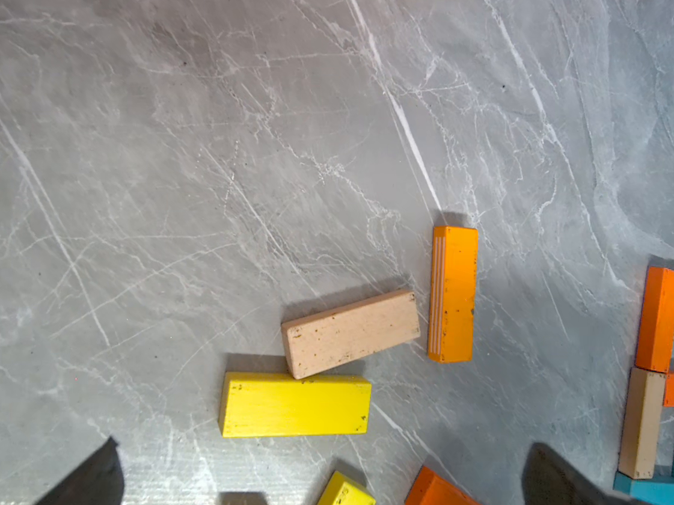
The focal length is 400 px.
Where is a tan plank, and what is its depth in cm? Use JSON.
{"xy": [328, 338], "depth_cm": 24.2}
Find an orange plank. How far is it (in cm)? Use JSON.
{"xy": [661, 296], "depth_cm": 37.1}
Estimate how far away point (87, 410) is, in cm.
20.3
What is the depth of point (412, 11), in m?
0.28
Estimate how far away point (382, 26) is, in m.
0.27
